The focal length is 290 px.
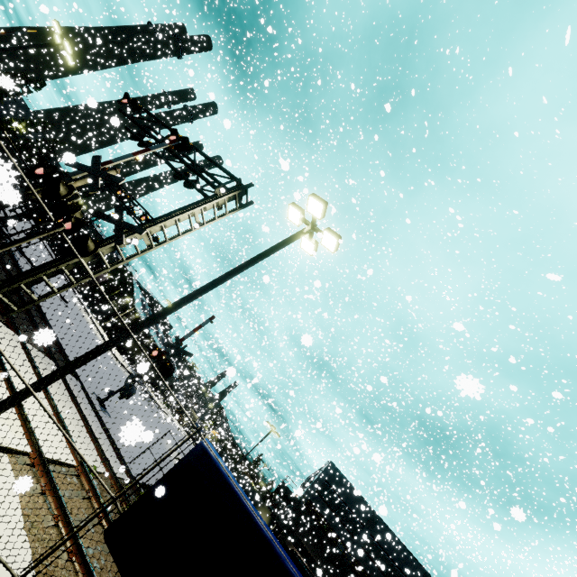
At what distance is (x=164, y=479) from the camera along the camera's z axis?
497cm

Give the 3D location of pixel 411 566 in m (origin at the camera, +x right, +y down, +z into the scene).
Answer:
(15.40, 34.80, 36.09)

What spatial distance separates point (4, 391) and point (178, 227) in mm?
6134

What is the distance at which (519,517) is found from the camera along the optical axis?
9.59ft

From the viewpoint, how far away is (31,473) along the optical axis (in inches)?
245

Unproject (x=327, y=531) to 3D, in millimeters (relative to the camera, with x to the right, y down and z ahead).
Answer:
(5089, 31529, 37438)

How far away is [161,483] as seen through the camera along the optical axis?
4.92 metres

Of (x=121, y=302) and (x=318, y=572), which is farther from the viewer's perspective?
(x=121, y=302)

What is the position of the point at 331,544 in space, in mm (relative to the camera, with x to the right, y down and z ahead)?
(5075, 30395, 34188)

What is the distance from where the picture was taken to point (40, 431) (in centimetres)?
750

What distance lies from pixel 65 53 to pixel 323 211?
1429 cm

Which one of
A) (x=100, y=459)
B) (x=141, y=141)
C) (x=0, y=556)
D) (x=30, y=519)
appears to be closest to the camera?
(x=0, y=556)

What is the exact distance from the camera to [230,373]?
15.7 feet

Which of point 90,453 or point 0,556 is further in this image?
point 90,453

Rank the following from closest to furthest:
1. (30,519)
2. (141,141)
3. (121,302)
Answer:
(30,519) → (141,141) → (121,302)

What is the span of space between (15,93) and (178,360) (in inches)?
4033

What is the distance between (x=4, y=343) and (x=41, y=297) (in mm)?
2698

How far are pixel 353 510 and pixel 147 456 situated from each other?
33.5m

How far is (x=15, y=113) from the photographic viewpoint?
7825 centimetres

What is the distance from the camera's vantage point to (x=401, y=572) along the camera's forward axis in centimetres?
3566

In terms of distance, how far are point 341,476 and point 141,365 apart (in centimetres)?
4584

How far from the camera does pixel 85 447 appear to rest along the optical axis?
31.3ft

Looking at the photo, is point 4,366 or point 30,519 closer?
point 30,519
